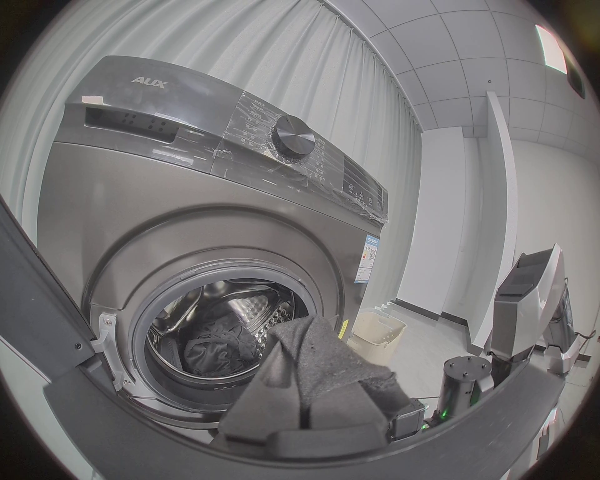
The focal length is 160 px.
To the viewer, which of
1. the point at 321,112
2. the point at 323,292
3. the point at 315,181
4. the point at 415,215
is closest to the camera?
the point at 315,181

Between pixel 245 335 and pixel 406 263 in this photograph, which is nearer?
pixel 245 335

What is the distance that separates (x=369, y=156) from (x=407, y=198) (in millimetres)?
980

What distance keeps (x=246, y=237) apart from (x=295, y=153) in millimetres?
123

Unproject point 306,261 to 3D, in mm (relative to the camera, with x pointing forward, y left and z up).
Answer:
(264, -11, -37)

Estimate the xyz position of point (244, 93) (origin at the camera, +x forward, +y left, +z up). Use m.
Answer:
(0.156, 0.069, 0.185)

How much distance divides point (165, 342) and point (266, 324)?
35.2 cm

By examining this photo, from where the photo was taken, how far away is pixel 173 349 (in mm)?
334

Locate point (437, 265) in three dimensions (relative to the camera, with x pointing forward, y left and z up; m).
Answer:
(1.786, -1.878, -0.363)

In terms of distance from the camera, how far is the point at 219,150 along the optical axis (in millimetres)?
150

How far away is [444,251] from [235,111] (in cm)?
260.6

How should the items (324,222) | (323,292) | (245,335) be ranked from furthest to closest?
1. (245,335)
2. (323,292)
3. (324,222)

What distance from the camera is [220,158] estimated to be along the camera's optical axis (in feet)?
0.505

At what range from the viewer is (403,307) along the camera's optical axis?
201.6cm

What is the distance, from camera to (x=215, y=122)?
13.7cm

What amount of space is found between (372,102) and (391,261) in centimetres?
170.0

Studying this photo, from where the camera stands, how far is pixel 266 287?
22.60 inches

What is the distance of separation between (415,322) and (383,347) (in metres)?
1.577

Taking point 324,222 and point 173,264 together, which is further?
point 324,222

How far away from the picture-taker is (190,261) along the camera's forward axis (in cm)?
16.6

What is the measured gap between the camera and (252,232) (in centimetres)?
20.4

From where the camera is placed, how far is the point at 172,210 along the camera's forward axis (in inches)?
5.53

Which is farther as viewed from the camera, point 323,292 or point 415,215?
point 415,215
